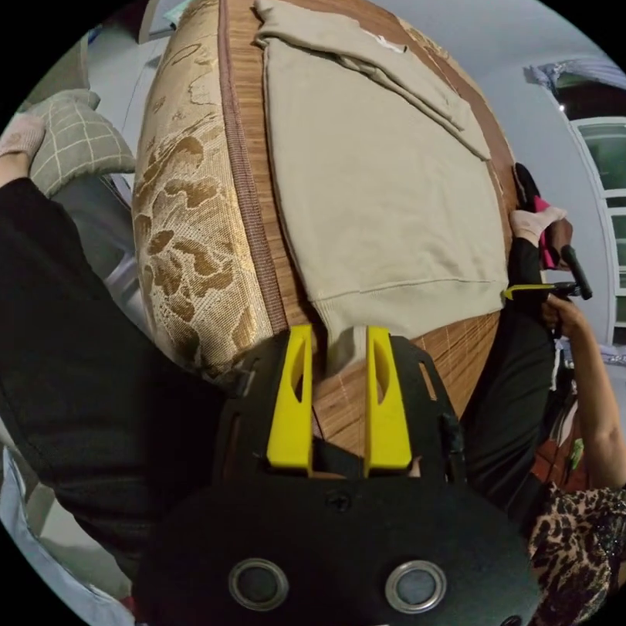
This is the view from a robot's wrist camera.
the surface at (238, 314) camera range: 17.1 centimeters
the beige sweatshirt at (373, 186) distance to camera: 22.7 centimeters
distance from camera to the surface at (493, 241): 38.3 centimeters
